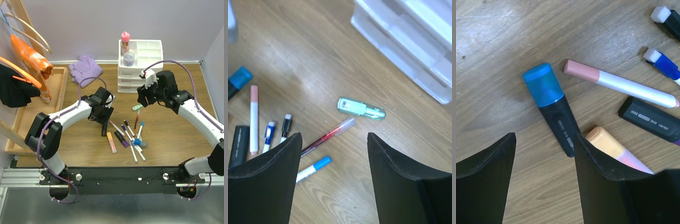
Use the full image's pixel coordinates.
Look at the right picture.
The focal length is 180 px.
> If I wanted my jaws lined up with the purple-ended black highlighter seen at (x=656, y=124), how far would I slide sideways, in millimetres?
right: 113mm
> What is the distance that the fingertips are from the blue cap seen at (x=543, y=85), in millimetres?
43mm
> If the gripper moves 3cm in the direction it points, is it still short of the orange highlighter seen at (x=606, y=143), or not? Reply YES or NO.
NO
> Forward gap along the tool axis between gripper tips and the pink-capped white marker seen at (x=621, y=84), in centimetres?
4.8cm
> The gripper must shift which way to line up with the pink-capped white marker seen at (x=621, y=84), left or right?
right
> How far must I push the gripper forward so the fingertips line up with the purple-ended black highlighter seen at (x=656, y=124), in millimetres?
30mm
